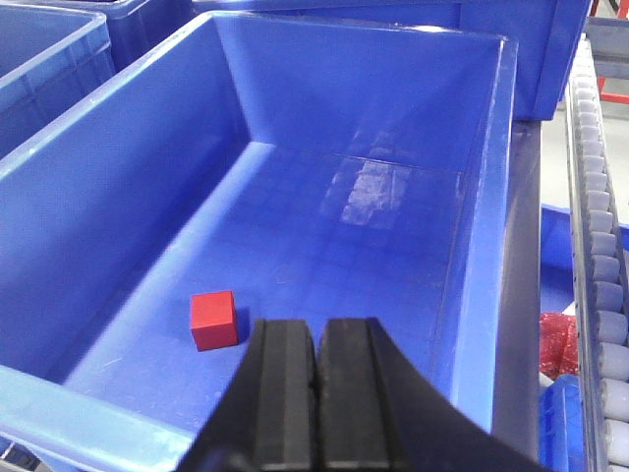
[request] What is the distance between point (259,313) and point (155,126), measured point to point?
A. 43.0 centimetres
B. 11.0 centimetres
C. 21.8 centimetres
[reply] C
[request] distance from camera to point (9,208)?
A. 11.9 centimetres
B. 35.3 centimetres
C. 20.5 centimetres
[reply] B
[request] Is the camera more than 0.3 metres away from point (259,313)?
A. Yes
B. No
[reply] A
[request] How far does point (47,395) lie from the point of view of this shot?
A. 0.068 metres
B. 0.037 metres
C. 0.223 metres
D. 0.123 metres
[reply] C
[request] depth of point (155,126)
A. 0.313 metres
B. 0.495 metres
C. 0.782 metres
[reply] B
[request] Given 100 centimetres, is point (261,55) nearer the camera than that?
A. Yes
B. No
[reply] A
